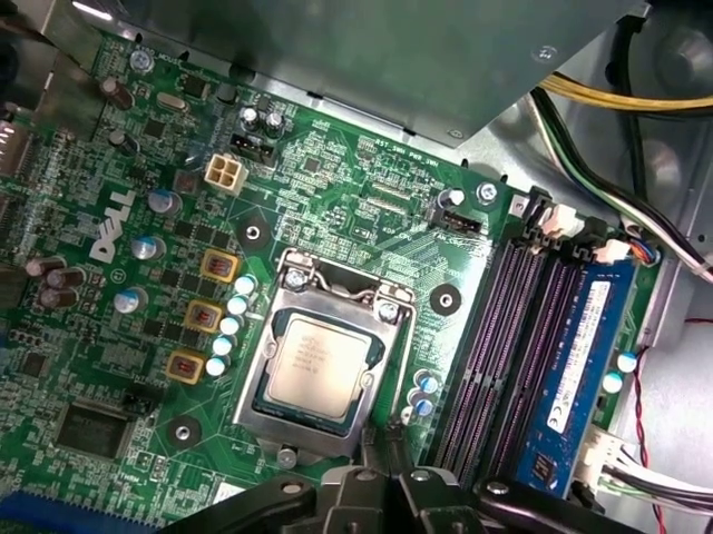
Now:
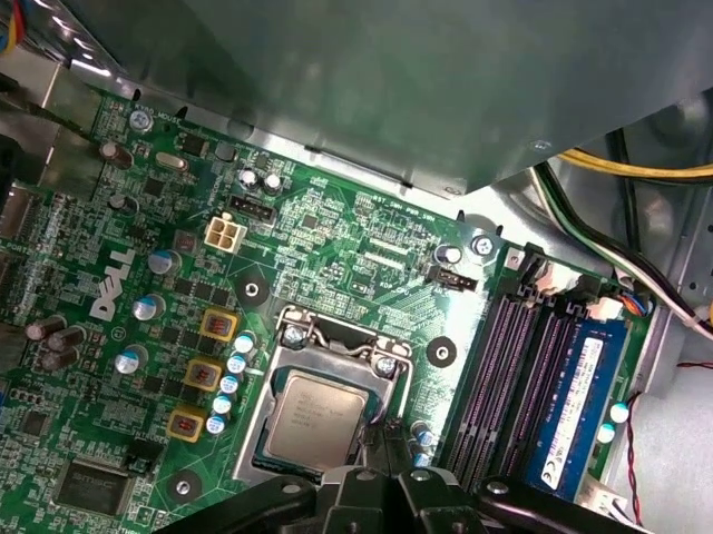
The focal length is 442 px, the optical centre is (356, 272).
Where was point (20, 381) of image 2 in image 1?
[19, 321]
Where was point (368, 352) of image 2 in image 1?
[370, 296]
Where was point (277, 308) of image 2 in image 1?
[279, 251]
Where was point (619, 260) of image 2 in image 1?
[626, 208]
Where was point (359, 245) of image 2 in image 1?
[361, 189]
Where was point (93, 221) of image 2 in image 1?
[93, 162]
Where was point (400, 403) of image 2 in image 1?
[403, 351]
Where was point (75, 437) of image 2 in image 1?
[74, 380]
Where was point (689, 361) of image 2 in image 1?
[698, 316]
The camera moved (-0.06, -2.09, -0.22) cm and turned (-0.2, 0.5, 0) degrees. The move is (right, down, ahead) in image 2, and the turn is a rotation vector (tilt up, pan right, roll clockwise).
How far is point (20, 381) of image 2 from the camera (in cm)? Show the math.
In image 1: (19, 321)
Lens distortion: small
Corrected for the turn = (19, 321) rotated by (0.2, -0.5, 0) degrees = (13, 320)
Parallax in y = 320 − 381 = -61 px
Pixels from centre = 320 − 272 = 48 px
Depth = (focal length × move down − pixels from centre × move ahead) ÷ parallax = (442 × (-2.09) − 48 × (-0.22)) ÷ (-61) = (-923.78 − (-10.56)) ÷ (-61) = -913.22 ÷ (-61) = 15.0 cm
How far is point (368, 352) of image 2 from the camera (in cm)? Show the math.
In image 1: (370, 296)
Lens distortion: small
Corrected for the turn = (370, 296) rotated by (0.2, -0.5, 0) degrees = (366, 294)
Parallax in y = 294 − 352 = -58 px
Pixels from centre = 294 − 272 = 22 px
Depth = (focal length × move down − pixels from centre × move ahead) ÷ parallax = (442 × (-2.09) − 22 × (-0.22)) ÷ (-58) = (-923.78 − (-4.84)) ÷ (-58) = -918.94 ÷ (-58) = 15.8 cm
